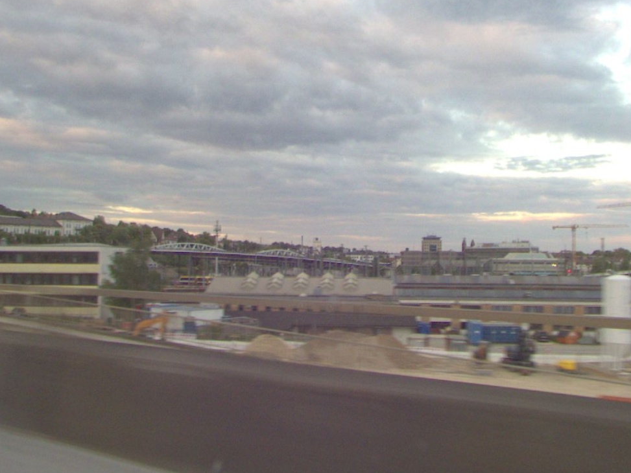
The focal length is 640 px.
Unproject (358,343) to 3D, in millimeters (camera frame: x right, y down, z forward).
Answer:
(4241, 10152, 63130)

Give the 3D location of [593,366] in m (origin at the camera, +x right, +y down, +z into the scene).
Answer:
(26.68, 11.97, 61.28)

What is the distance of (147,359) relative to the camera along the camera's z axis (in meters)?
20.7

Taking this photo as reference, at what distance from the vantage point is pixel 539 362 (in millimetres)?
71631

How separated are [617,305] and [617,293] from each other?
107 centimetres

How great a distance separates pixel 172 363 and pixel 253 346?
10.4 ft

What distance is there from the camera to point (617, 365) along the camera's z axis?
6306 centimetres

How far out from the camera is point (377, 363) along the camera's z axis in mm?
61215

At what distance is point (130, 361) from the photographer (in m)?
20.8

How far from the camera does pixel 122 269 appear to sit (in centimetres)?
7891

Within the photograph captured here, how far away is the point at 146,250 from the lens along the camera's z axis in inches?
3143

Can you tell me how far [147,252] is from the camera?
7984cm

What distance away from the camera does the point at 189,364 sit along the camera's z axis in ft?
65.1

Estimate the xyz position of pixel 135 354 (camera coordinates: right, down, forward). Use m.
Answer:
(-5.96, 3.76, 21.00)
